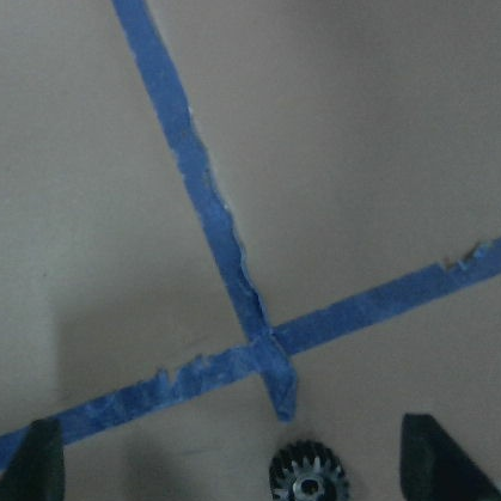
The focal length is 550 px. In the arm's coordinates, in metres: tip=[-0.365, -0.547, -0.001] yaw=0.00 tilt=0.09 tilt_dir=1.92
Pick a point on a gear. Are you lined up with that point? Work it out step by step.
Gear: pixel (307, 478)
Spot straight below the gripper: (227, 421)
Error right in the picture ≈ 0.023 m
Error up in the picture ≈ -0.015 m
Picture right, in the arm's axes = (cos(yaw), sin(yaw)) = (cos(0.00), sin(0.00)) = (1.000, 0.000)
Picture up, in the arm's axes = (-sin(yaw), cos(yaw)) = (0.000, 1.000)
Move = error right · picture right + error up · picture up = 0.023 · (1.000, 0.000) + (-0.015) · (0.000, 1.000) = (0.023, -0.015) m
New position = tip + move = (-0.365, -0.547) + (0.023, -0.015) = (-0.342, -0.562) m
Length of the move = √(0.023² + (-0.015)²) = 0.027 m
Lined up (within 0.02 m)? 0.027 ≥ 0.02, so no
